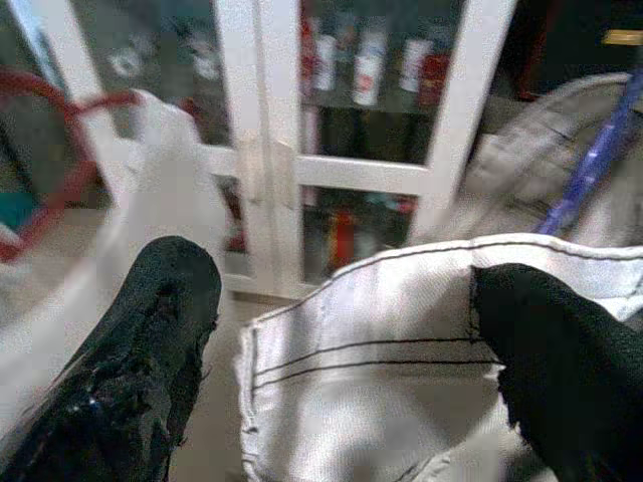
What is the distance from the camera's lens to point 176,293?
0.077 metres

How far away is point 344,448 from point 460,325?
0.049 metres

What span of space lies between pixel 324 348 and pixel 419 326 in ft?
0.098

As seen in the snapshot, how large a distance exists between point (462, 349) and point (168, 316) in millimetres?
75

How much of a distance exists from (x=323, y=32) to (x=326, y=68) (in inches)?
2.42

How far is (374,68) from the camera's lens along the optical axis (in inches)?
28.09

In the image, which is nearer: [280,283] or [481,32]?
[481,32]

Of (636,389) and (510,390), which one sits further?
(510,390)

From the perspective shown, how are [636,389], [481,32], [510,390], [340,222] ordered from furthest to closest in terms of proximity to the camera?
[340,222] → [481,32] → [510,390] → [636,389]

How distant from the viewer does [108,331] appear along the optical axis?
6.2 cm

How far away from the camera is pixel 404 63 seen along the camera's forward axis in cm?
70.2

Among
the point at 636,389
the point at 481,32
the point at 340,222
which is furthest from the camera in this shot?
the point at 340,222

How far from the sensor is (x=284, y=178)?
810 millimetres

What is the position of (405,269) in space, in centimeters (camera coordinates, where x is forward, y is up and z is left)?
(10.9, -0.9, -2.2)

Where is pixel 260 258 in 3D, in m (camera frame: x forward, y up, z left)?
(0.990, -0.058, 0.152)

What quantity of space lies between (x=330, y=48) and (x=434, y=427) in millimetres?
702

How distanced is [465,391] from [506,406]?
0.018 meters

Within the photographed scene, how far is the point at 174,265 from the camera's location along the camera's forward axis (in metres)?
0.082

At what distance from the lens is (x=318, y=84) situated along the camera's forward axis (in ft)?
2.408

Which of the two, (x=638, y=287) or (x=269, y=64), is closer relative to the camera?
(x=638, y=287)

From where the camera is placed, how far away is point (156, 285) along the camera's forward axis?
7.4cm

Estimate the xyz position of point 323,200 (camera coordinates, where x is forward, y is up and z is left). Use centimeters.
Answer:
(89.9, 7.7, 0.0)

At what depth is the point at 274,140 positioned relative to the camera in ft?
2.464
